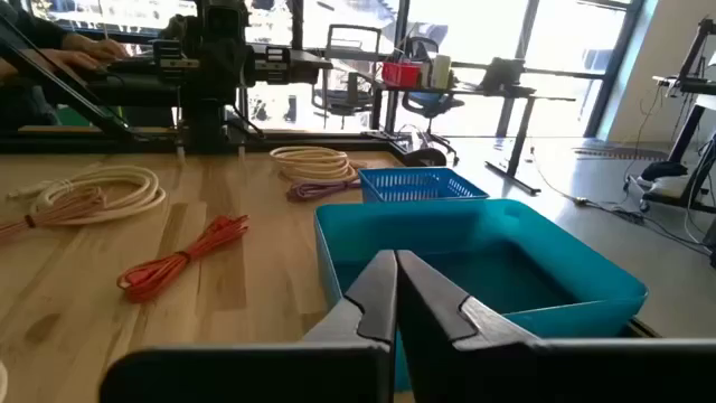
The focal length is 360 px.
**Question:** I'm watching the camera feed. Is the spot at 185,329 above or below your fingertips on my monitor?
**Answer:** below

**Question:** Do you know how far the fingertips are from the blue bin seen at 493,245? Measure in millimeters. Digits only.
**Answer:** 341

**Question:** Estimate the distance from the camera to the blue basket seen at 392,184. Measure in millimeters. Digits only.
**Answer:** 533

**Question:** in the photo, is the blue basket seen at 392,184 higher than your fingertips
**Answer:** yes

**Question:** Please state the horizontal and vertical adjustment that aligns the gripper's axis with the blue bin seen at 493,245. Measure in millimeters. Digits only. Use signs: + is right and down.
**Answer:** (137, 140)

